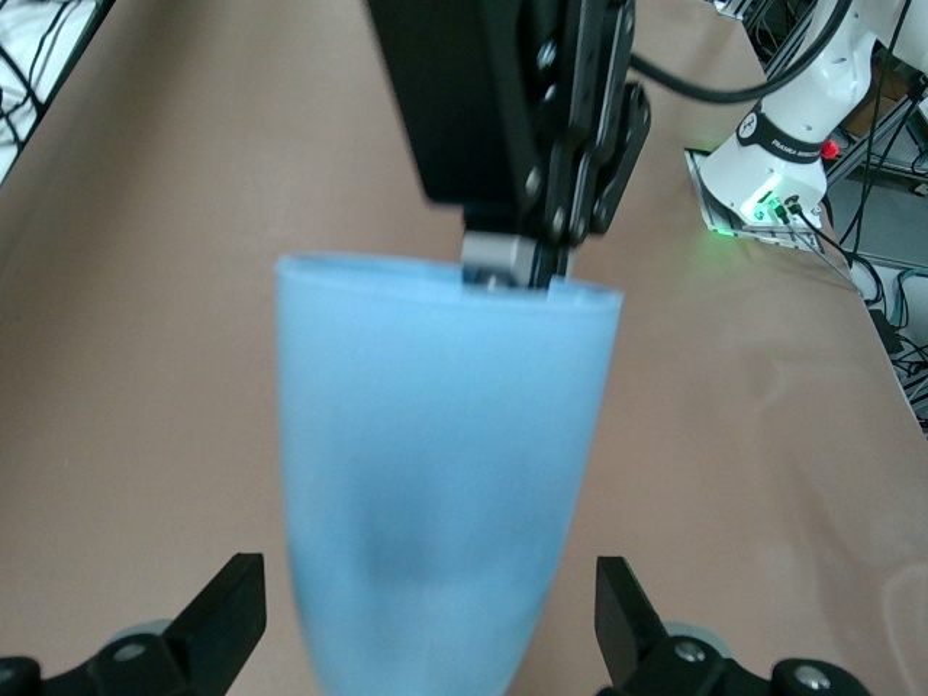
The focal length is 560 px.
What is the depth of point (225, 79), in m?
0.809
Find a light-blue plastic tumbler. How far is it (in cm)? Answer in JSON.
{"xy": [440, 398], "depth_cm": 17.6}
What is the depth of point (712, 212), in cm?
92.3
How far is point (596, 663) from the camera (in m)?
0.525
